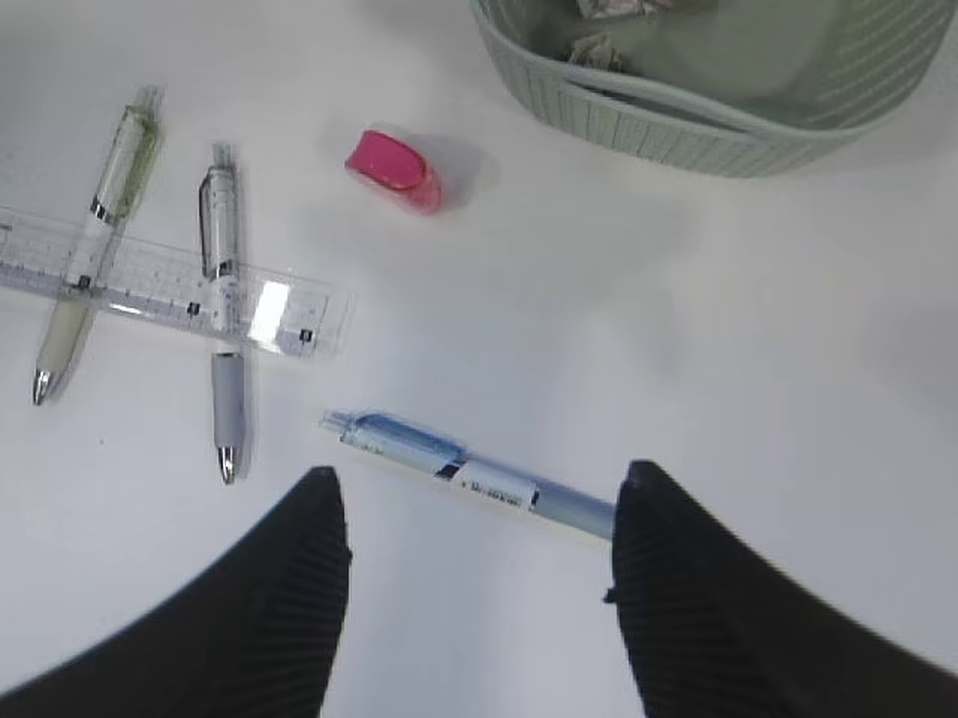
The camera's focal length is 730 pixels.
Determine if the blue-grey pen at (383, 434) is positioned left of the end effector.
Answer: yes
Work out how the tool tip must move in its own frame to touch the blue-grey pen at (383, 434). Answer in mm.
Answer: 35 millimeters to the left; 91 millimeters down; 160 millimeters forward
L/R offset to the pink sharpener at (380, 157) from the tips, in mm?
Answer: 33 millimeters to the left
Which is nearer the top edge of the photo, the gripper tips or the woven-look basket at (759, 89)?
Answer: the woven-look basket at (759, 89)
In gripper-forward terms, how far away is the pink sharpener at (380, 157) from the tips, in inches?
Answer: 7.6 inches
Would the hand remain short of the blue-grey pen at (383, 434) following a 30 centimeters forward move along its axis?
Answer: no
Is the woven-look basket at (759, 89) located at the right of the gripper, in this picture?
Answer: yes
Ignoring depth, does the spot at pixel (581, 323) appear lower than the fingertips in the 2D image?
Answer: no
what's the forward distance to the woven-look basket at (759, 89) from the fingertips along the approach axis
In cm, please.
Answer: 22.3 centimeters
